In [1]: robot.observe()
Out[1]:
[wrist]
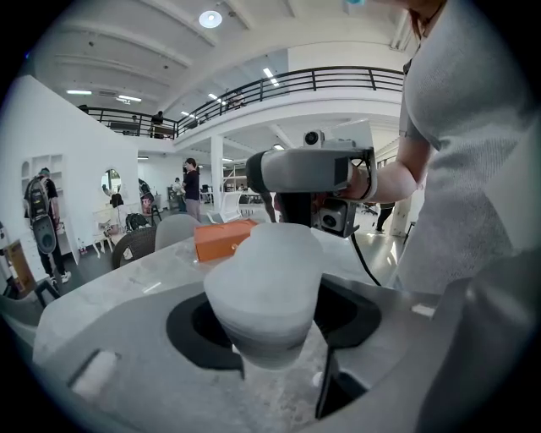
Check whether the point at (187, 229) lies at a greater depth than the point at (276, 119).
No.

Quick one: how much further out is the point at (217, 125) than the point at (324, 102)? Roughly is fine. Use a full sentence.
Subtracting the depth of the point at (324, 102) from that of the point at (217, 125) gives 1.0 meters.

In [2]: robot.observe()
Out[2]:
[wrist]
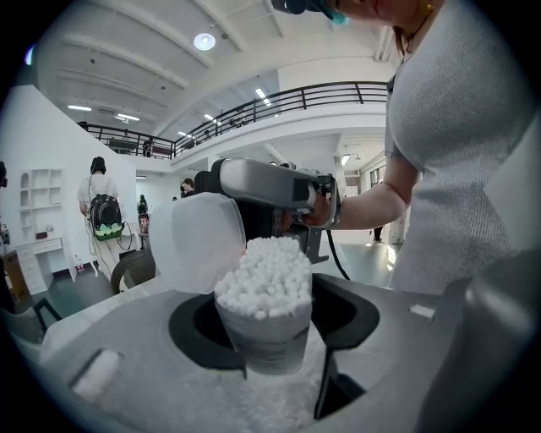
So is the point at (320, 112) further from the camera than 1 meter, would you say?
Yes.

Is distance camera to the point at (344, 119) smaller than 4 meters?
Yes.

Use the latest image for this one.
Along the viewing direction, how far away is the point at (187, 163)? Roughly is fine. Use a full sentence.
The estimated depth of the point at (187, 163) from the camera is 3.7 meters.

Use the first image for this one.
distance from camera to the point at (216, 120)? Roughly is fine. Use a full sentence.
The estimated depth of the point at (216, 120) from the camera is 2.8 meters.

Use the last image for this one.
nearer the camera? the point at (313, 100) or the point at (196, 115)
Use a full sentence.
Looking at the point at (313, 100) and the point at (196, 115), what sits nearer the lens is the point at (313, 100).

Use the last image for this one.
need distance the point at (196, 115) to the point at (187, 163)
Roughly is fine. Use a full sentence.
In the real scene, the point at (196, 115) and the point at (187, 163) are separated by 4.0 meters, point to point.

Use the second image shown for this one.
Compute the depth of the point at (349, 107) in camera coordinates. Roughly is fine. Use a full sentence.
The z-distance from the camera to the point at (349, 107) is 1.9 meters.

